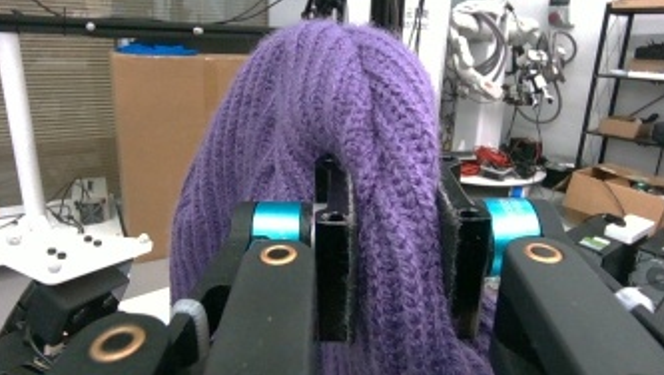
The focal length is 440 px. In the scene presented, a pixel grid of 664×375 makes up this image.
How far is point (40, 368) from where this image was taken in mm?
232

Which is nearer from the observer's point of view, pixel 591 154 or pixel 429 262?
pixel 429 262

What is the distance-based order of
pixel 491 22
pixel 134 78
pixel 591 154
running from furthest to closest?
pixel 591 154
pixel 491 22
pixel 134 78

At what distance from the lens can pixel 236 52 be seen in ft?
6.375

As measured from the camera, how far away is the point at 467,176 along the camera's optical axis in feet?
9.546

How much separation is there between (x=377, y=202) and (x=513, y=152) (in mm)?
3315

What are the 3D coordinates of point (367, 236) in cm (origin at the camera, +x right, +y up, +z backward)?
(0.7, -1.0, -8.8)

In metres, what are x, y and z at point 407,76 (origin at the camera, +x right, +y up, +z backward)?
(0.017, 0.025, -0.096)

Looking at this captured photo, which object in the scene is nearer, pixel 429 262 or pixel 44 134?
pixel 429 262

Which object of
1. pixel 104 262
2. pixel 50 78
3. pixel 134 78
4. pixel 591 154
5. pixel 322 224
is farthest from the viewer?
pixel 591 154

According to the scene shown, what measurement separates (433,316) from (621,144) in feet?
11.166

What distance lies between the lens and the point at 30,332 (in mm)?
234

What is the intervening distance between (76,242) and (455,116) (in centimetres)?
303.9

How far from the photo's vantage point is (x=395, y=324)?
0.275 ft

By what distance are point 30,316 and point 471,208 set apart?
246mm

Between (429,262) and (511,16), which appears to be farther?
(511,16)

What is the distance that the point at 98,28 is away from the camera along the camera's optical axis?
97.3 cm

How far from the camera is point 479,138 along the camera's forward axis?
117.90 inches

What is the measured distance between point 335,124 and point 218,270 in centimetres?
4.0

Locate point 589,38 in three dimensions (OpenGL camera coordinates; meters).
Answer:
(1.777, 1.026, -2.898)

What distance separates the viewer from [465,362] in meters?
0.086

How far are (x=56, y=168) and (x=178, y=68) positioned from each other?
100.5 cm

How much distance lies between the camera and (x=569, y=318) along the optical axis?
0.057m
